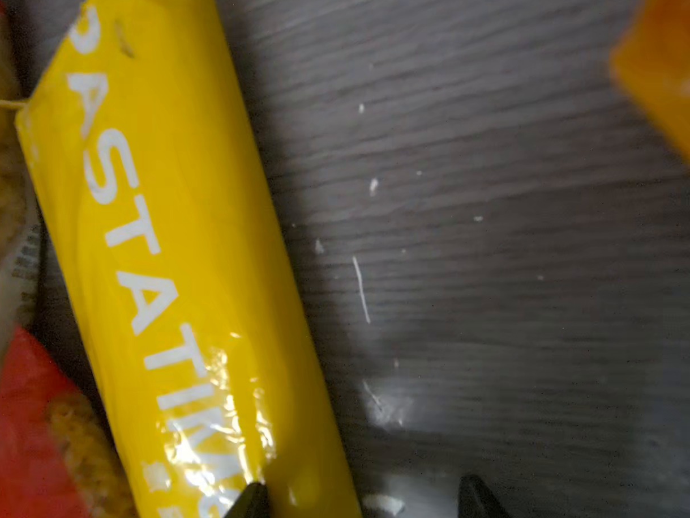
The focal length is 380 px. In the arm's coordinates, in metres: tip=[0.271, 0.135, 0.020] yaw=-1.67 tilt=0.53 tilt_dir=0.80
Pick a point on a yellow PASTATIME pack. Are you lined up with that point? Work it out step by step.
Yellow PASTATIME pack: at (132, 120)
Where the gripper would land: (384, 477)
Gap right in the picture: about -0.047 m
Gap up in the picture: about 0.083 m
Picture right, in the arm's axes = (cos(yaw), sin(yaw)) = (cos(-1.67), sin(-1.67)) = (-0.099, -0.995)
Picture up, in the arm's axes = (-sin(yaw), cos(yaw)) = (0.995, -0.099)
Move = gap right * picture right + gap up * picture up = -0.047 * (-0.099, -0.995) + 0.083 * (0.995, -0.099) = (0.087, 0.039) m
Goal = tip + move = (0.271, 0.135) + (0.087, 0.039) = (0.358, 0.174) m
Distance to move = sqrt(0.087^2 + 0.039^2) = 0.095 m
Lined up (within 0.02 m)? 0.095 >= 0.02, so no
